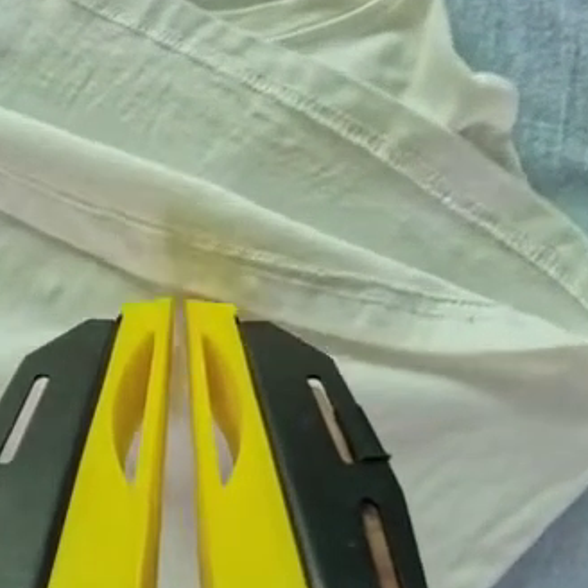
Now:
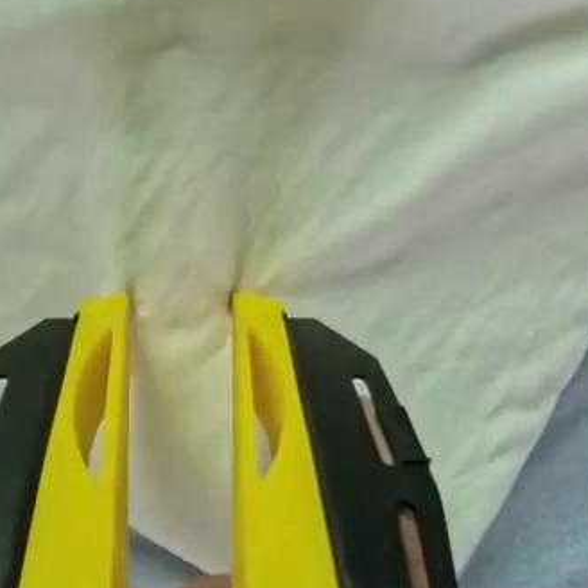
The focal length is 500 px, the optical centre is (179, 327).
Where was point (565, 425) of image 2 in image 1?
out of view
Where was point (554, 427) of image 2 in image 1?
out of view
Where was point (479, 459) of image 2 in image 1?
out of view
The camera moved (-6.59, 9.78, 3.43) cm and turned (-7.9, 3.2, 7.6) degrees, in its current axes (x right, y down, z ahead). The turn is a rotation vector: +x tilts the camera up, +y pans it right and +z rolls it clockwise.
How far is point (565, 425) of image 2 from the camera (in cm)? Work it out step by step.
Same point in image 1: out of view, so can't triangulate
Estimated depth ~ 19.5 cm
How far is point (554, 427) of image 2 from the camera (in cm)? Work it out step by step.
Same point in image 1: out of view, so can't triangulate
Estimated depth ~ 19.6 cm
